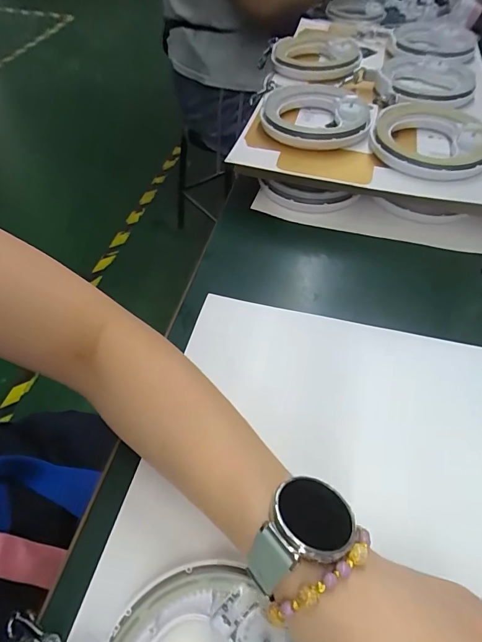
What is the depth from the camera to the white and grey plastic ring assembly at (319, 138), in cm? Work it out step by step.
Edge pixels: (259, 117), (371, 117)
Real span parallel to the image plane: about 13.4 cm
Span in the image = 371 - 259 = 112 px
Focal length: about 400 px
Distance = focal length * real span / span in the image = 400 * 13.4 / 112 = 47.9 cm
